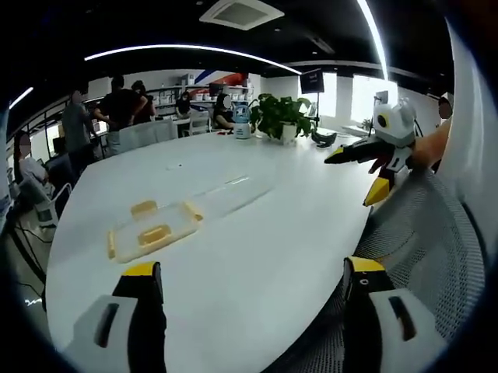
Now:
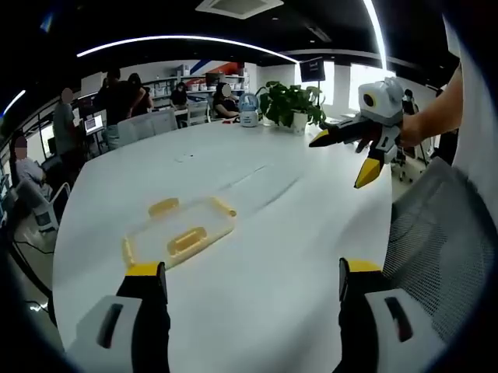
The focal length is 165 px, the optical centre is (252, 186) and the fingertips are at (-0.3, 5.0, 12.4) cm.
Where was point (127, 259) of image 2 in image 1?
[109, 246]
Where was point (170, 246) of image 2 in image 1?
[140, 238]
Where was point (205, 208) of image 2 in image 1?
[177, 211]
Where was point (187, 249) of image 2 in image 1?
[154, 242]
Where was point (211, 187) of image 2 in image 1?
[188, 194]
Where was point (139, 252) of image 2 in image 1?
[120, 243]
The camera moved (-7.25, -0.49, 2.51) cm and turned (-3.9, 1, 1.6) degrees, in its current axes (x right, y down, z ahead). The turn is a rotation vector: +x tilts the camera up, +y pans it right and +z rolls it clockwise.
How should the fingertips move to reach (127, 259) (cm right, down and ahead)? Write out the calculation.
In image 1: (109, 246)
Lens distortion: too large to triangulate
Depth by eye ≈ 17.2 cm
Right of the camera ≈ -18.4 cm
Down from the camera ≈ 10.7 cm
From the fingertips = (right, down, depth) - fingertips = (-18.4, 10.7, 17.2) - (-0.3, 5.0, 12.4) = (-18.1, 5.7, 4.8) cm
Between the fingers? no
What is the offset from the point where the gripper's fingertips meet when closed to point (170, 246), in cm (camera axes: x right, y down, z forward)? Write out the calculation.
In image 1: (140, 238)
Lens distortion: too large to triangulate
Depth by eye ≈ 18.2 cm
Right of the camera ≈ -10.4 cm
Down from the camera ≈ 7.7 cm
From the fingertips = (right, down, depth) - fingertips = (-10.4, 7.7, 18.2) - (-0.3, 5.0, 12.4) = (-10.1, 2.7, 5.8) cm
Between the fingers? no
